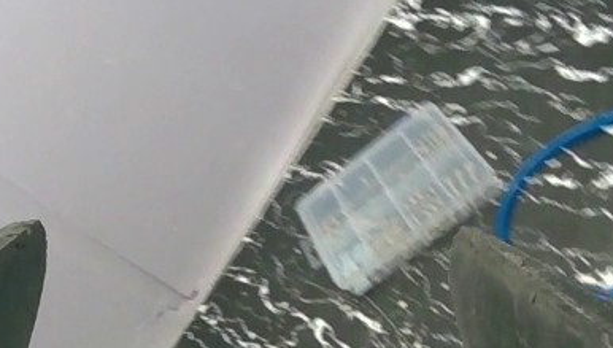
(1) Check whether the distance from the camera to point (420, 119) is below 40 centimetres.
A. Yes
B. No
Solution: B. No
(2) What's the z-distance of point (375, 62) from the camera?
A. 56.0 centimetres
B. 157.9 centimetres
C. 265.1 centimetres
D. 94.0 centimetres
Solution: D. 94.0 centimetres
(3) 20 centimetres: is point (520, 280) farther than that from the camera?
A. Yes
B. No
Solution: B. No
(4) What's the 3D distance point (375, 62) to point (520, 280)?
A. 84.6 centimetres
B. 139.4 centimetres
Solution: A. 84.6 centimetres
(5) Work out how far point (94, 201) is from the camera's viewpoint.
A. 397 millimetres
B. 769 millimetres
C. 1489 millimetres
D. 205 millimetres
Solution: B. 769 millimetres
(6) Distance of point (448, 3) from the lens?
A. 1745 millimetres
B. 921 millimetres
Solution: B. 921 millimetres
